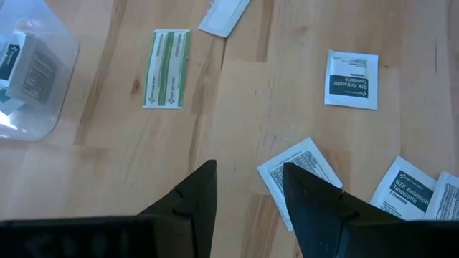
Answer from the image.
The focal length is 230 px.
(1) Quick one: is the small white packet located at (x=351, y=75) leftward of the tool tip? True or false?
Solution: False
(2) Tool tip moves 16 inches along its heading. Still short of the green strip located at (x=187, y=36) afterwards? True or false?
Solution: False
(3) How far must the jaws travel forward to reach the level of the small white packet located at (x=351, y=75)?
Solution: 13.4 centimetres
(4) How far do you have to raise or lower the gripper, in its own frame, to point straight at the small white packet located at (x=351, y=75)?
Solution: 2.9 centimetres up
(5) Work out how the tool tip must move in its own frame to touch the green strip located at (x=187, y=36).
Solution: 5.8 centimetres left / 6.5 centimetres up / 16.9 centimetres forward
